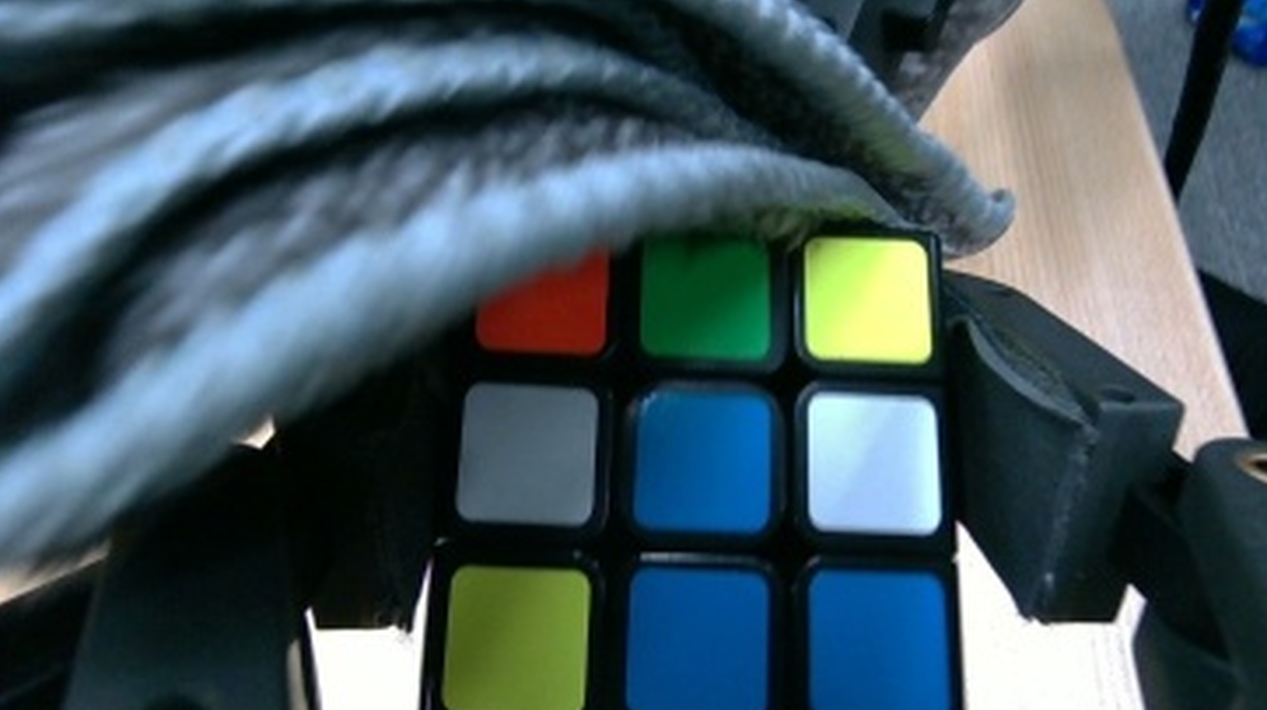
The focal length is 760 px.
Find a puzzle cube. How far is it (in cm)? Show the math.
Position in the image: (694, 487)
Opposite edges: (453, 484), (950, 484)
Apparent size = 950 - 453 = 497 px
Real size: about 5.4 cm
Depth = focal length * real size / apparent size = 760 * 5.4 / 497 = 8.3 cm
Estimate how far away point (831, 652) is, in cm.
7.9
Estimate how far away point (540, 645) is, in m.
0.08
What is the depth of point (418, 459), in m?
0.08
